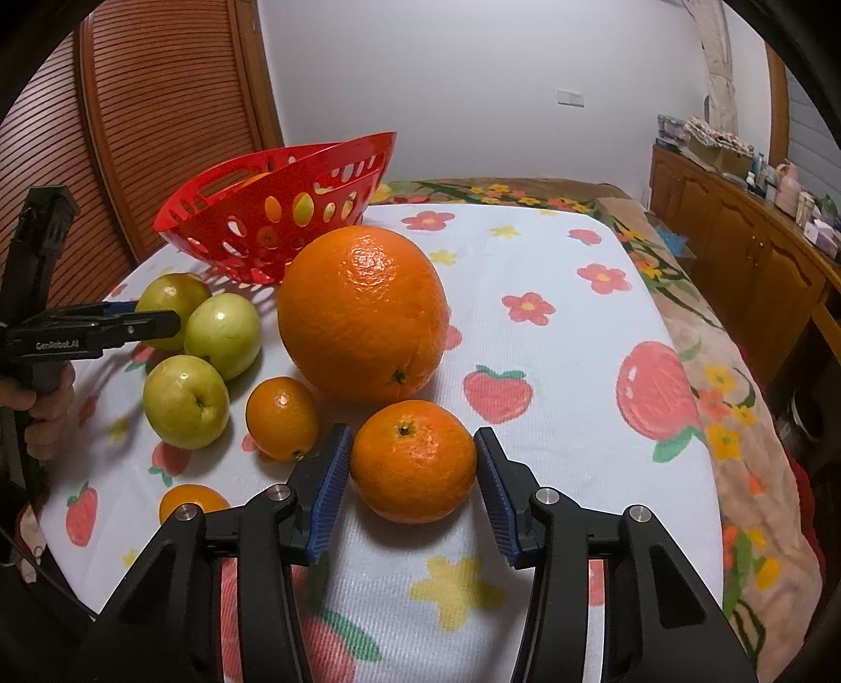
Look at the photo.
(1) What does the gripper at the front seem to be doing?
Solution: It seems to be picking up a small orange citrus fruit.
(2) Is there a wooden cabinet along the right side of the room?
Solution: Yes, a brown wooden cabinet stands along the right side.
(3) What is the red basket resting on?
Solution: It is resting on a table covered with a white patterned cloth.
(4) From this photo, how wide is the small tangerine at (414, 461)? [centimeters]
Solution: 4.3
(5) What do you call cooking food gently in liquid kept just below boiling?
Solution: Simmering
